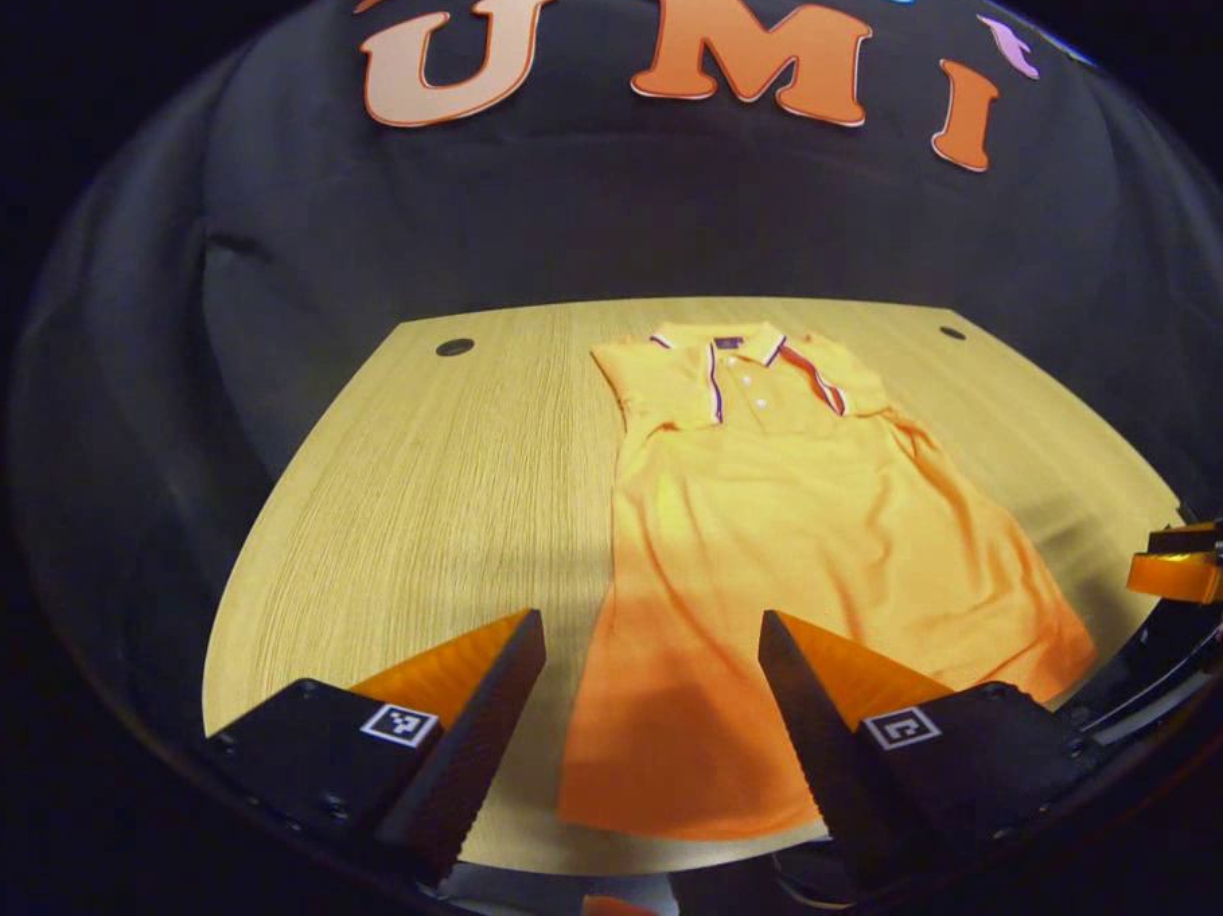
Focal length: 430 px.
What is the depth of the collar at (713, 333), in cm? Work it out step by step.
True span ≈ 15.9 cm
Opposite edges: (664, 324), (781, 347)
Span in pixels = √((781 − 664)² + (347 − 324)²) = 119 px
Distance = focal length × true span ÷ span in pixels = 430 × 15.9 ÷ 119 = 57.5 cm
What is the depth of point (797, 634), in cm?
12.4
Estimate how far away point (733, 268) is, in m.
0.661
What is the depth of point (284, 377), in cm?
50.8
